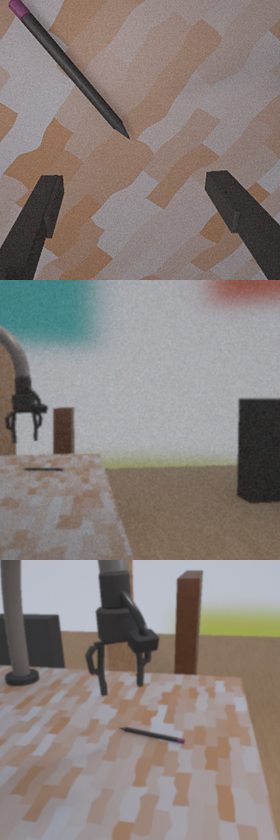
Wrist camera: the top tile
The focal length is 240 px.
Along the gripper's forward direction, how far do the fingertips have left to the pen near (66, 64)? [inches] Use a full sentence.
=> Along where the gripper points, the separation between its tips and the pen near (66, 64) is 3.3 in.
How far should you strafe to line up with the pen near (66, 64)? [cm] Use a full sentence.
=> To be in line with the pen near (66, 64), the fingertips should slide 4.2 cm to the left.
